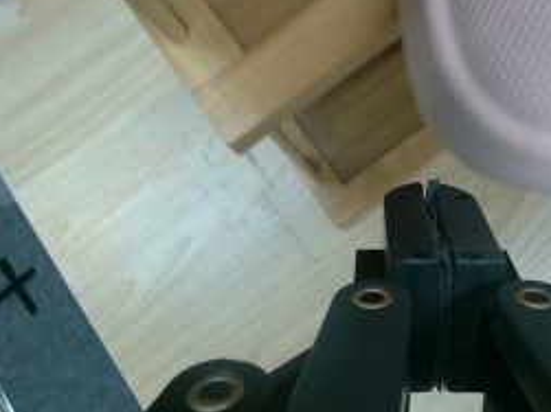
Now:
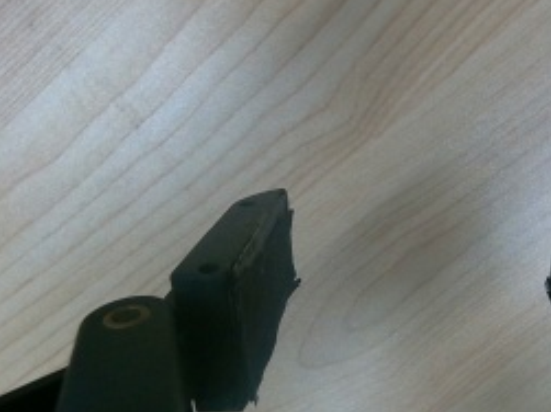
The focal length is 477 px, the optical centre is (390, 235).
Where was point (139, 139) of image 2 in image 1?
hidden
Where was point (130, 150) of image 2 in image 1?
hidden
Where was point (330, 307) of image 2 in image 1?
out of view
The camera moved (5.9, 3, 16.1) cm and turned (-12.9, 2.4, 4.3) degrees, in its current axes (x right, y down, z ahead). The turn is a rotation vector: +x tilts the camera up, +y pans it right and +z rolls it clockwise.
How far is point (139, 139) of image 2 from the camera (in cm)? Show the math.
Same point in image 1: hidden, so can't triangulate
Depth ~ 16.3 cm
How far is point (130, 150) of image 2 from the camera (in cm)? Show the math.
Same point in image 1: hidden, so can't triangulate
Depth ~ 16.4 cm
